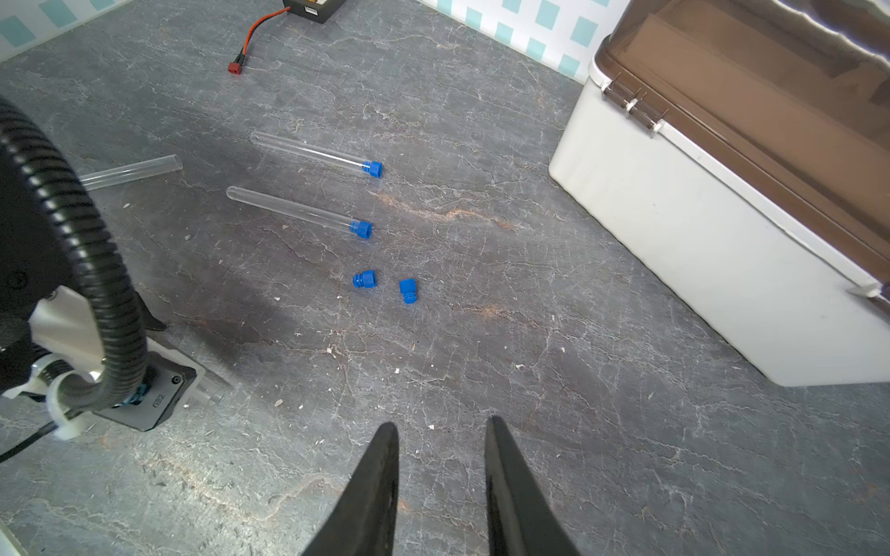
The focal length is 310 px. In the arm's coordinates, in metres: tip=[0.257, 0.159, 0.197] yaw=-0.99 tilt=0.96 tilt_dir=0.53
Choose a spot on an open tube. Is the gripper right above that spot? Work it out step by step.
Open tube: at (130, 172)
Spot straight below the gripper: (420, 448)
Offset right in the picture ≈ -0.323 m
Offset up in the picture ≈ 0.240 m
Picture right, in the arm's axes = (cos(yaw), sin(yaw)) = (cos(-0.99), sin(-0.99)) = (0.549, -0.836)
Picture up, in the arm's axes = (-sin(yaw), cos(yaw)) = (0.836, 0.549)
Move = offset right * picture right + offset up * picture up = -0.323 * (0.549, -0.836) + 0.240 * (0.836, 0.549) = (0.023, 0.402) m
New position = tip + move = (0.257, 0.159) + (0.023, 0.402) = (0.280, 0.561) m
Length of the move = sqrt(0.023^2 + 0.402^2) = 0.403 m
Lined up (within 0.02 m)? 0.403 >= 0.02, so no
